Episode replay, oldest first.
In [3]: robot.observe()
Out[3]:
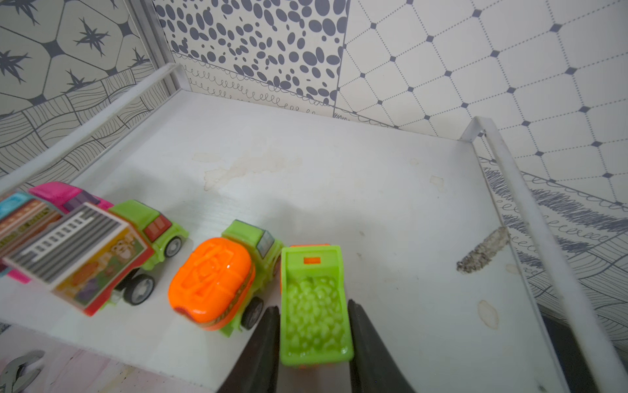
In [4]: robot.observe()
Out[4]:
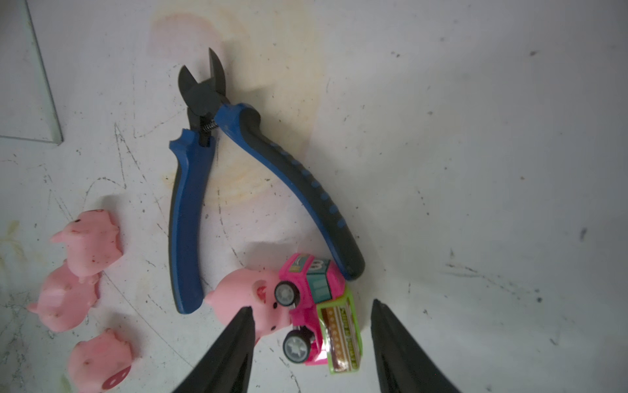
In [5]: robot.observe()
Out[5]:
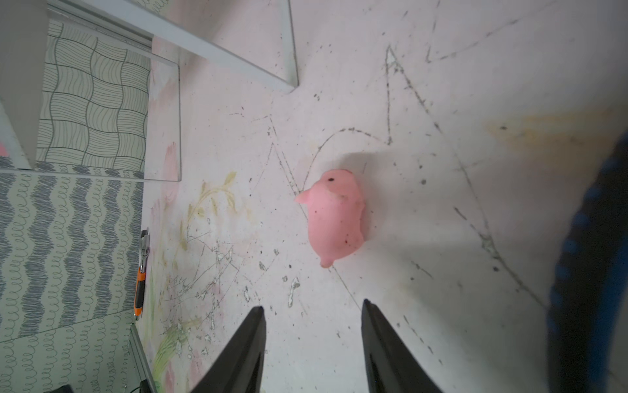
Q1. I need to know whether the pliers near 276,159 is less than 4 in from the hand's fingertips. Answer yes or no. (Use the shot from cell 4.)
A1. Yes

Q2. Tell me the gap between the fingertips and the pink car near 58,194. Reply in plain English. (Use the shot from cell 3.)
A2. Around 5 in, I'd say.

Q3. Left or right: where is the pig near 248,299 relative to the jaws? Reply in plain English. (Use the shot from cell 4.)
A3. Left for the pig near 248,299.

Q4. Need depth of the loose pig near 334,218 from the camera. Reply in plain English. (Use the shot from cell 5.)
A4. Roughly 4 in from the viewpoint.

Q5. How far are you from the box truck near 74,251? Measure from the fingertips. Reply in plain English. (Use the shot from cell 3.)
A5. 4 in.

